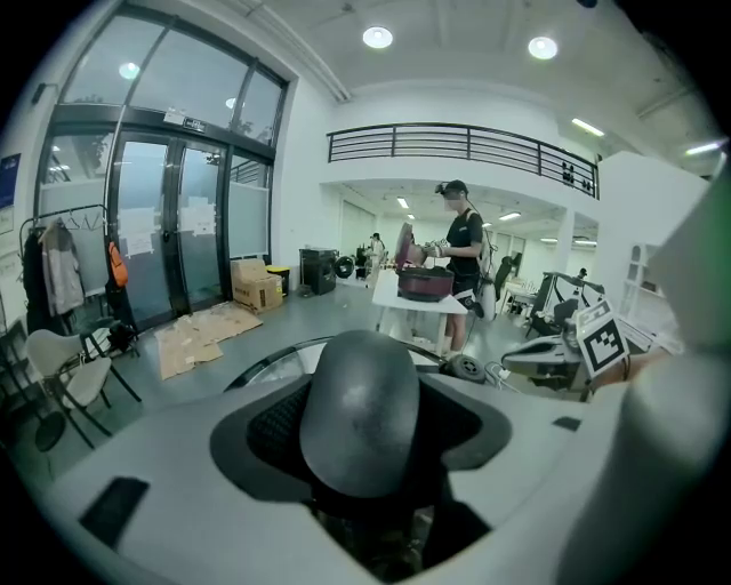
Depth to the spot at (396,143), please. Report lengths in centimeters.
294.2 centimeters
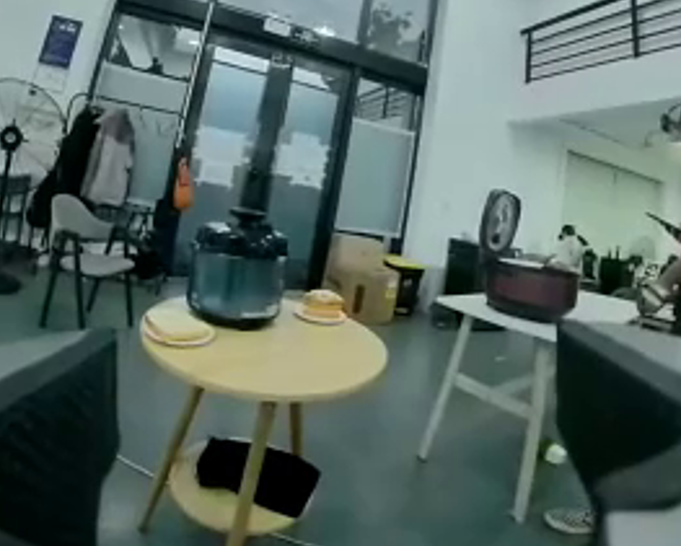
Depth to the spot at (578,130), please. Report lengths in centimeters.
498.5 centimeters
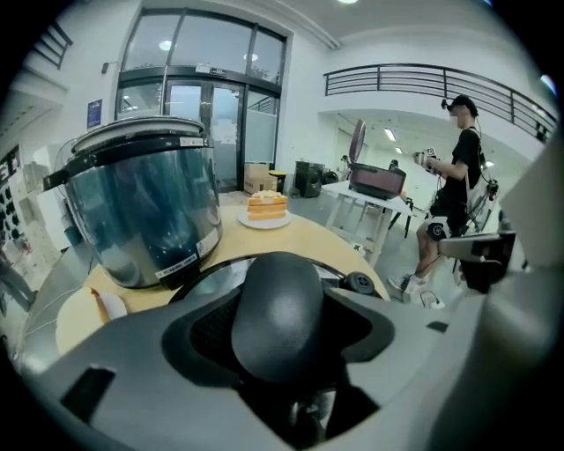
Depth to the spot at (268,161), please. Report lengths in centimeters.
338.4 centimeters
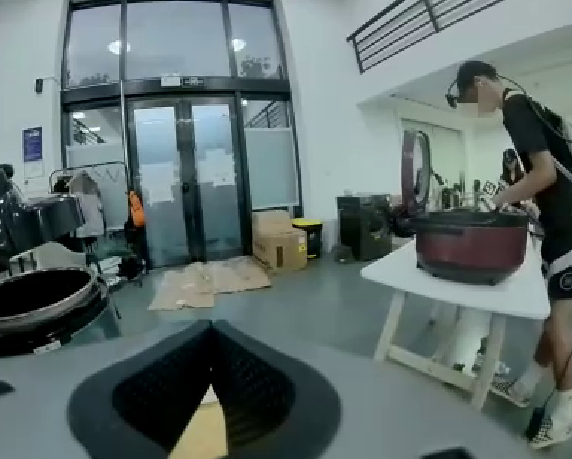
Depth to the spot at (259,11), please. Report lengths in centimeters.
303.4 centimeters
